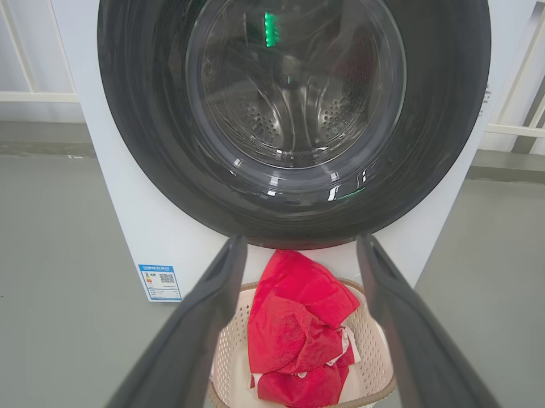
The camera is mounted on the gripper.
What's the distance to the spot at pixel x=509, y=304 from the camera position? I need it in mm. Roughly is fine. That's 605 mm.
Now determine: the spot at pixel x=189, y=75 or the spot at pixel x=295, y=285, which is farther from the camera? The spot at pixel x=295, y=285 is further.
Estimate the camera's range to the spot at pixel x=275, y=183. I need it in mm. Roughly is fine. Maybe 458 mm.
Find the distance between the spot at pixel x=295, y=285 and the spot at pixel x=236, y=343. I need it in mm. Roughly is fine. Roughly 146 mm in a straight line.
What's the distance from my viewpoint to the spot at pixel x=236, y=343? I need it in mm. Roughly is fine. Approximately 495 mm.
From where this photo was taken, how far away is the spot at pixel x=129, y=323? I need it in mm. Roughly is fine. It's about 600 mm away.
